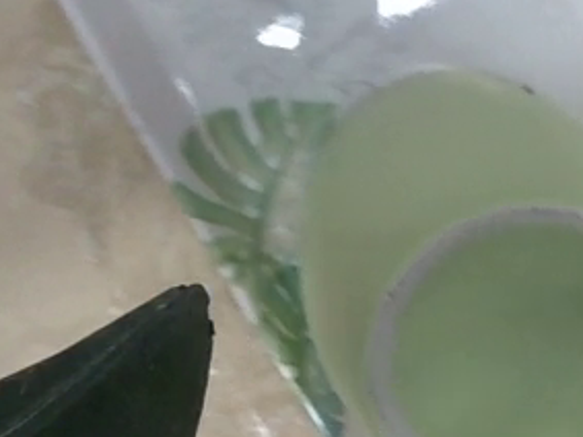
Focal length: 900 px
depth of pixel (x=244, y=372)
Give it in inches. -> 10.5 in.
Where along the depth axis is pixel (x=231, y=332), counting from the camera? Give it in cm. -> 26.3 cm.
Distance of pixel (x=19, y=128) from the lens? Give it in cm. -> 25.1 cm.
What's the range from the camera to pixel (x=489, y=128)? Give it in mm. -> 180 mm.
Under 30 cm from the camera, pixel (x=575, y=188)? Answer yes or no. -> Yes.
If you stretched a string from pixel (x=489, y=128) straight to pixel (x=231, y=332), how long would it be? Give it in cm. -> 11.3 cm.
